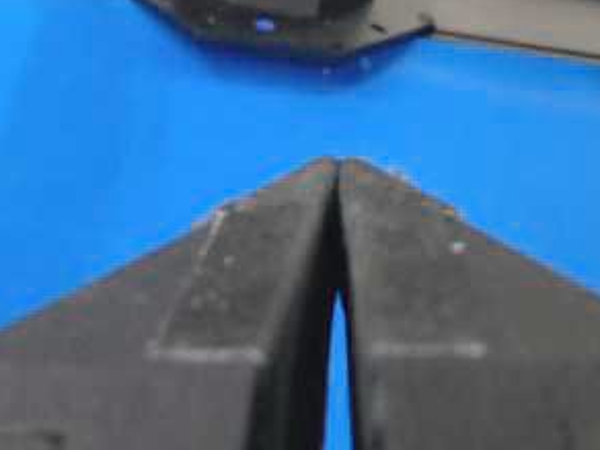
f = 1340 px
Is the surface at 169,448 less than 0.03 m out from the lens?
no
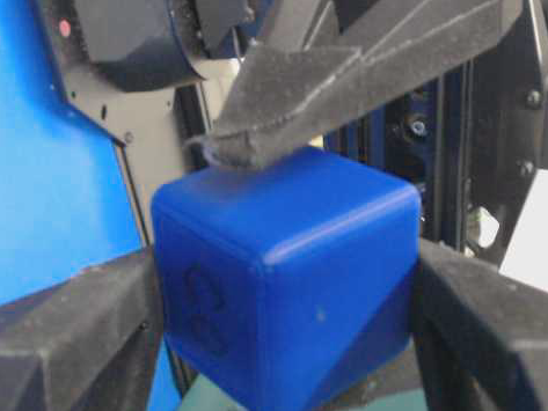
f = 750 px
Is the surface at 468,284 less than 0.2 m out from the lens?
yes
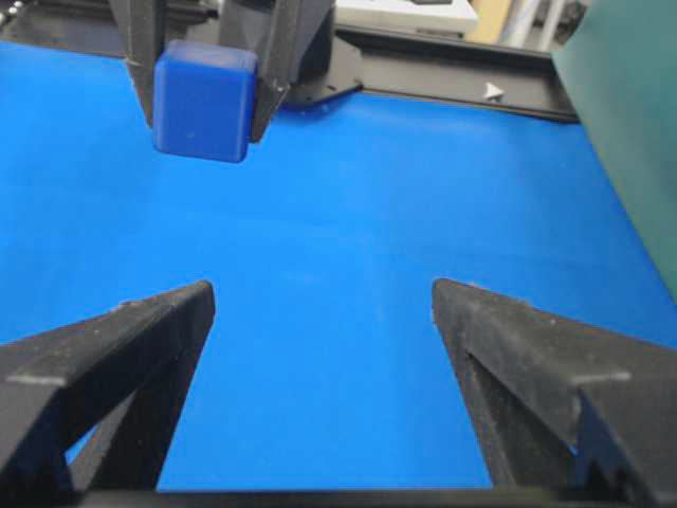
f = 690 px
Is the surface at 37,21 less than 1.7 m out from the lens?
yes
